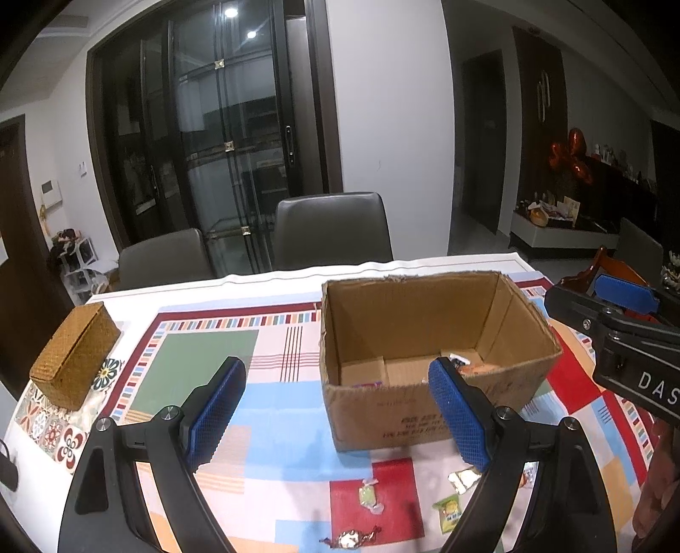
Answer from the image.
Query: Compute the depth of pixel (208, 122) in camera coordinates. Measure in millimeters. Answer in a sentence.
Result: The distance from the camera to pixel (208, 122) is 1082 mm.
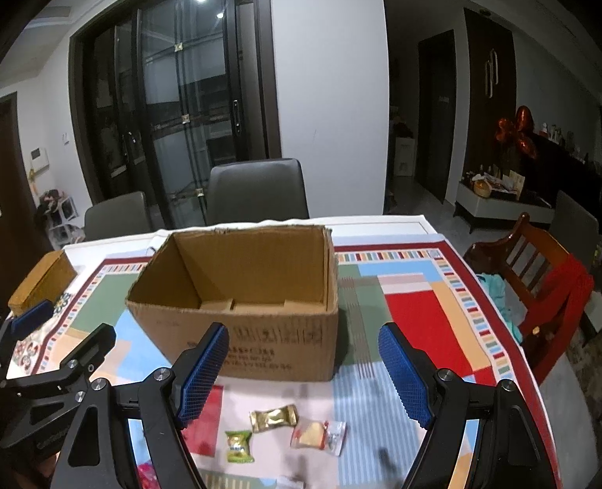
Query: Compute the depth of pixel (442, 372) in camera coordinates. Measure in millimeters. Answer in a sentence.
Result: The distance from the camera to pixel (442, 372) is 69 mm.
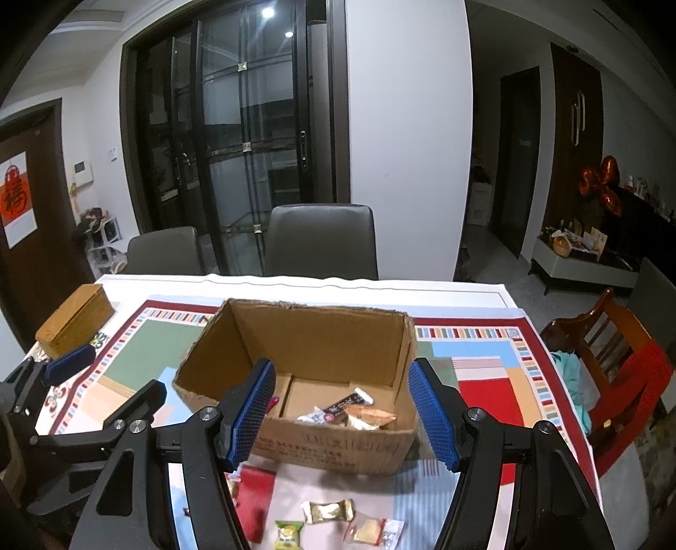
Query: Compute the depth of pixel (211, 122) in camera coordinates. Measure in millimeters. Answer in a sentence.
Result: The distance from the camera to pixel (211, 122) is 1155 mm.
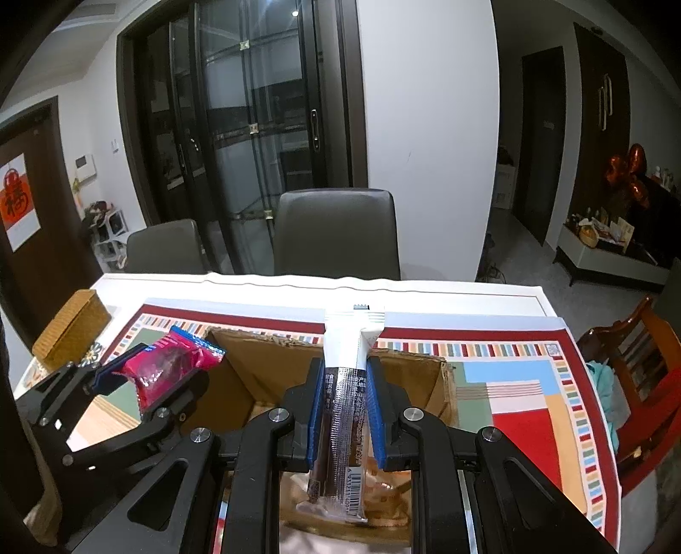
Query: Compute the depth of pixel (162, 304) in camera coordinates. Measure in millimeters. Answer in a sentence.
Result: The distance from the camera to pixel (162, 304) is 539 mm.
